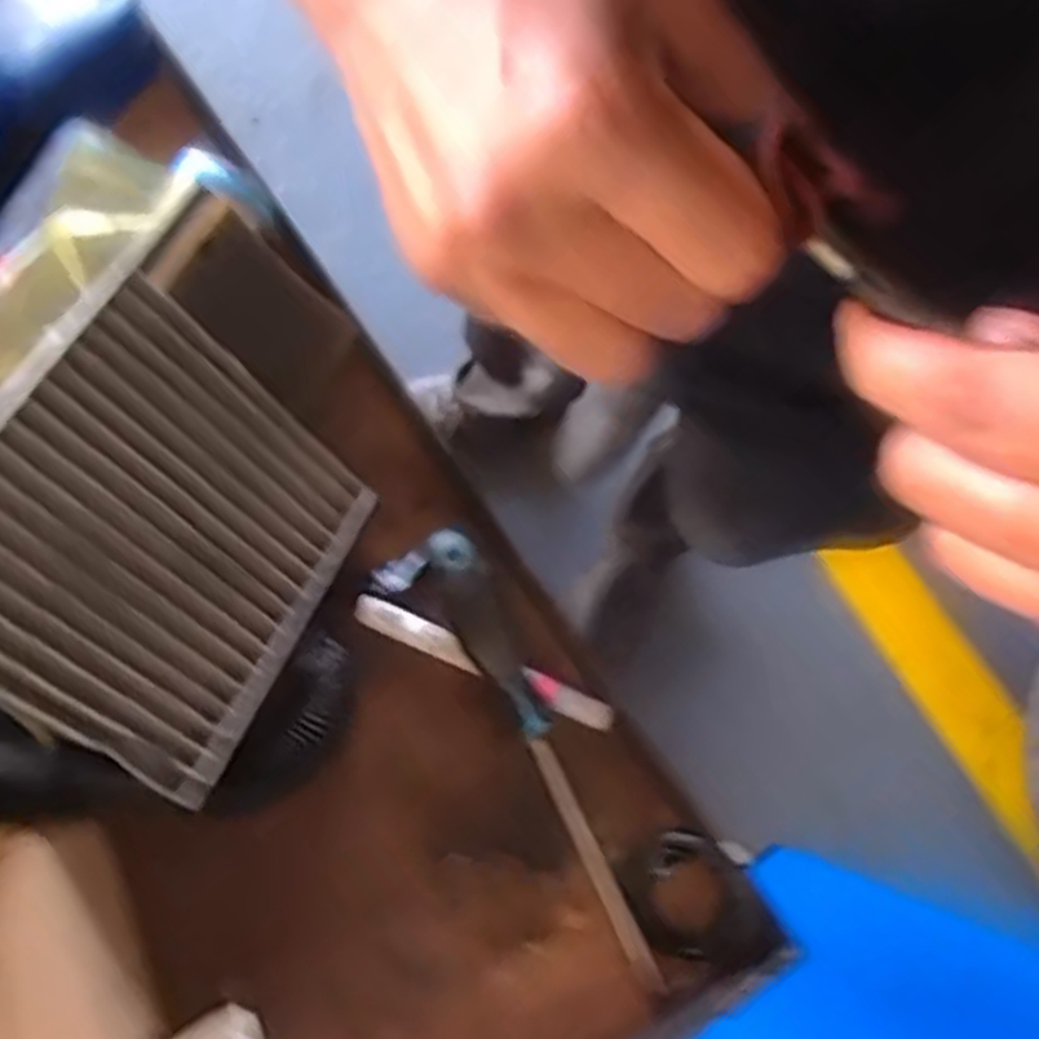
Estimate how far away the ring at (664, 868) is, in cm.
49.8
